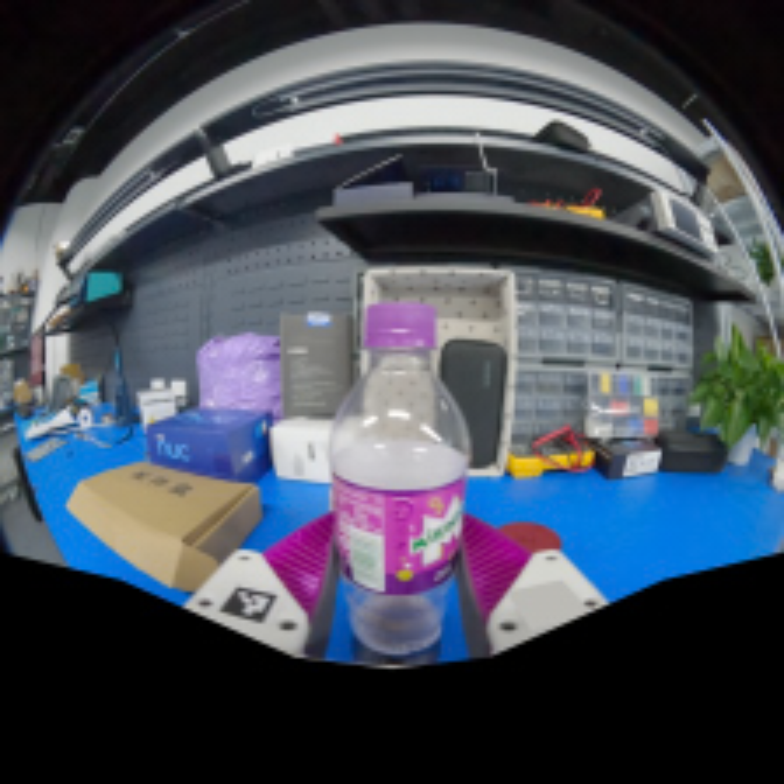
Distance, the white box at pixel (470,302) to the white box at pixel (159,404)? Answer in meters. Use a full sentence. The vector from the white box at pixel (470,302) to the white box at pixel (159,404) has a length of 0.849 meters.
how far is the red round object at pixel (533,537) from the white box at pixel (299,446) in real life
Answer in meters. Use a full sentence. The direct distance between the white box at pixel (299,446) and the red round object at pixel (533,537) works out to 0.372 meters.
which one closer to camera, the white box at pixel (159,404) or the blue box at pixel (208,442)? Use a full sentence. Of the white box at pixel (159,404) and the blue box at pixel (208,442), the camera is closer to the blue box.
